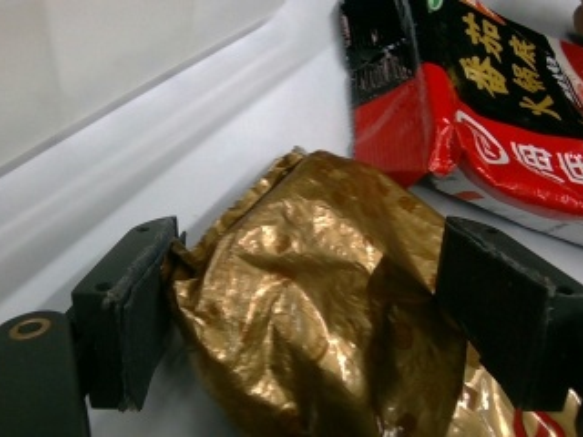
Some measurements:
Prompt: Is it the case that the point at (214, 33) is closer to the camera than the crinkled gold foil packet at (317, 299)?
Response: no

